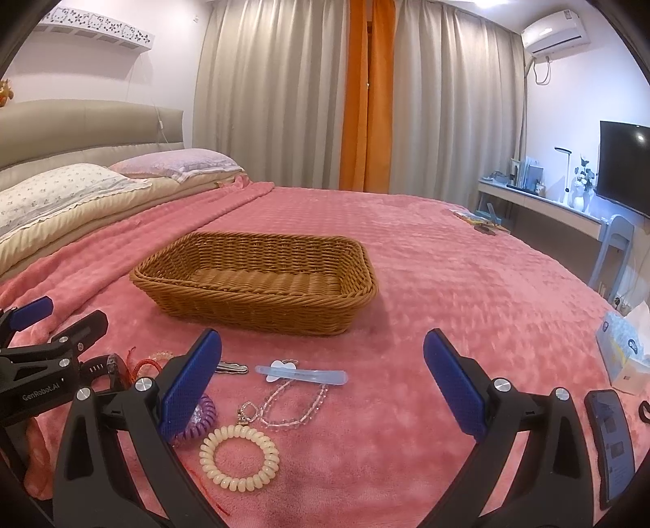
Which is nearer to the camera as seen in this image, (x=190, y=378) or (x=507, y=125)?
(x=190, y=378)

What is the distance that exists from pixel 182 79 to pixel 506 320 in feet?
8.21

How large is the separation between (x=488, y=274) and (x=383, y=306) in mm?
275

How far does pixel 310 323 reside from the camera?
246 millimetres

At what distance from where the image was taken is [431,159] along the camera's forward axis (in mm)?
1848

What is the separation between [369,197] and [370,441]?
1218 mm

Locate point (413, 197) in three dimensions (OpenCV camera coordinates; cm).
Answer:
(51.1, -38.1, 133.7)

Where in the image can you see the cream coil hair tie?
[239, 452]

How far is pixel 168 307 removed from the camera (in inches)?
9.97

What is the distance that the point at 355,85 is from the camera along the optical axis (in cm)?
165.5

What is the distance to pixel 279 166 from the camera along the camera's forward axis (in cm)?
195.6

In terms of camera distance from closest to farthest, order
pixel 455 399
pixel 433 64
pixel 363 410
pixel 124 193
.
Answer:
pixel 455 399 < pixel 363 410 < pixel 124 193 < pixel 433 64

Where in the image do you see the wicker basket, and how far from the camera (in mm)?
[256, 309], 238 mm

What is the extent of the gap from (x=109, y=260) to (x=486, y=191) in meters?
2.38

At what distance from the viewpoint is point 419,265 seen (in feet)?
1.47

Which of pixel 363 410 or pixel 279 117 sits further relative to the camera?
pixel 279 117

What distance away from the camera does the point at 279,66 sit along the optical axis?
1.61m

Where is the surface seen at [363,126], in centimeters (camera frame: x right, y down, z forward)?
(31.6, -110.7, 177.8)

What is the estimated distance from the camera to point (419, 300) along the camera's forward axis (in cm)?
33.4
